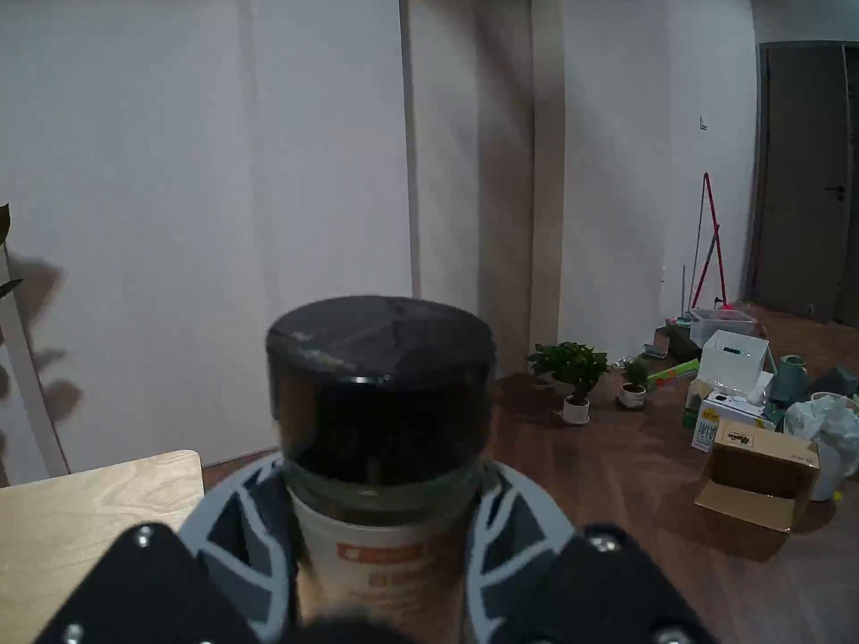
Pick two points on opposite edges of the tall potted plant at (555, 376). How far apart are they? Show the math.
True size ≈ 28.9 cm
Opposite edges: (530, 367), (592, 389)
Apparent size = √((592 − 530)² + (389 − 367)²) = 66 px
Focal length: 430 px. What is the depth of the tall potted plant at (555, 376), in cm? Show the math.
Depth = focal length × true size ÷ apparent size = 430 × 28.9 ÷ 66 = 188.3 cm
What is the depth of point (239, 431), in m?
1.64
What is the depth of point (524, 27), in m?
1.78
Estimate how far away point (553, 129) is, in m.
1.83
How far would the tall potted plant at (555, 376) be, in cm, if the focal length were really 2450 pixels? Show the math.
Depth = focal length × true size ÷ apparent size = 2450 × 28.9 ÷ 66 = 1072.8 cm
